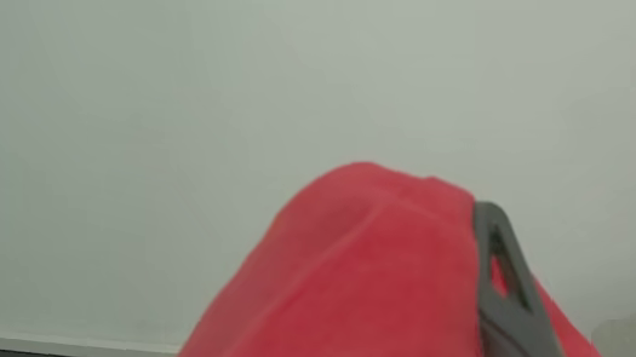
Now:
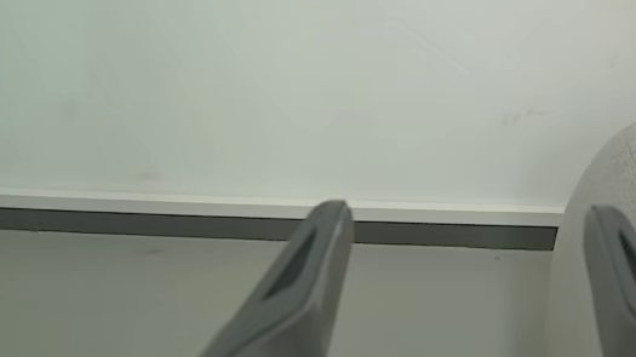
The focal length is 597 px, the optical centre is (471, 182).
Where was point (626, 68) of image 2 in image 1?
[614, 241]
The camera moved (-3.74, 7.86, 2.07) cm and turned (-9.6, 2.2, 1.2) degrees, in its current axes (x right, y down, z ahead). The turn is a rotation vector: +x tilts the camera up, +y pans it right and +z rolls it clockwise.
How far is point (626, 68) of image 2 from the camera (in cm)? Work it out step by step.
In image 1: (614, 241)
Lens distortion: small
Without the rotation = (614, 241) rotated by (9.6, -2.2, -1.2) degrees = (590, 138)
Shift in y = 138 - 68 = 70 px
Pixels from centre = 138 - 182 = -44 px
Depth = (focal length * move down - pixels from centre * move ahead) / shift = (597 * 7.86 - (-44) * 2.07) / 70 = (4692.42 - (-91.08)) / 70 = 4783.5 / 70 = 68.3 cm
